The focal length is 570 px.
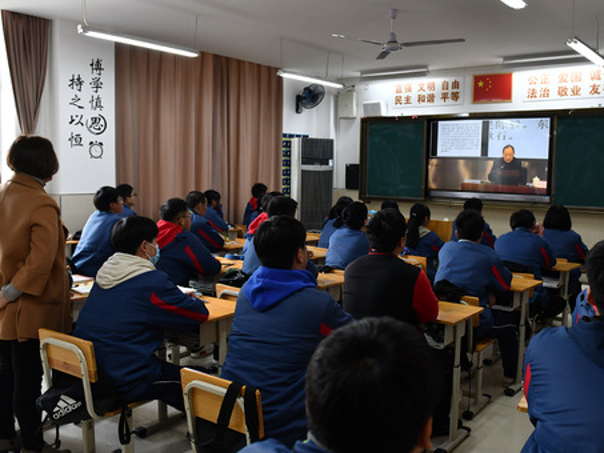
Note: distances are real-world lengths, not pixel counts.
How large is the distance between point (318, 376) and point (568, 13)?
574cm

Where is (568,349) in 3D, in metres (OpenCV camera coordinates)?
(0.71, 0.33, 1.46)

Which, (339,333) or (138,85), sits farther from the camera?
(138,85)

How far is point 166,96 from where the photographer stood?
771cm

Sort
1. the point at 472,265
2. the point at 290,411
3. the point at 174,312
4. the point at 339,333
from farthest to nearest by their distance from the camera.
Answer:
the point at 472,265
the point at 174,312
the point at 290,411
the point at 339,333

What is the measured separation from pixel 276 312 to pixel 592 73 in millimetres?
6999

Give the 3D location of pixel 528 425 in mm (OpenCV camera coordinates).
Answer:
(1397, 1230, 3410)

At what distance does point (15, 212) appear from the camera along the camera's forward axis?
272 centimetres

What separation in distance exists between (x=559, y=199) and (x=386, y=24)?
3539mm

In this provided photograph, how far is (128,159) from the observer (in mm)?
7420

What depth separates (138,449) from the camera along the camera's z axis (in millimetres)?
3188

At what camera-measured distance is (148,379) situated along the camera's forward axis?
271 centimetres

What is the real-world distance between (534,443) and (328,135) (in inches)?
354

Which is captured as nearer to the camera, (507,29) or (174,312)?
(174,312)

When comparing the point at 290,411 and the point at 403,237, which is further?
the point at 403,237

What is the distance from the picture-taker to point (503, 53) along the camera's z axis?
743 centimetres

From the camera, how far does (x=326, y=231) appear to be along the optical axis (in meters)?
5.95

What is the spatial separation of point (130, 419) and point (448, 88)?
7.44 m

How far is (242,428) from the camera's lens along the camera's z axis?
6.63 ft

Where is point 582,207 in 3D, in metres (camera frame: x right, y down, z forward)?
(3.80, -0.26, 7.44)

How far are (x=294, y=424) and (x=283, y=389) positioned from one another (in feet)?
0.49

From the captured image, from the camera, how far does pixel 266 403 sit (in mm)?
2124

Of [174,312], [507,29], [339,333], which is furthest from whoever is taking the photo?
[507,29]
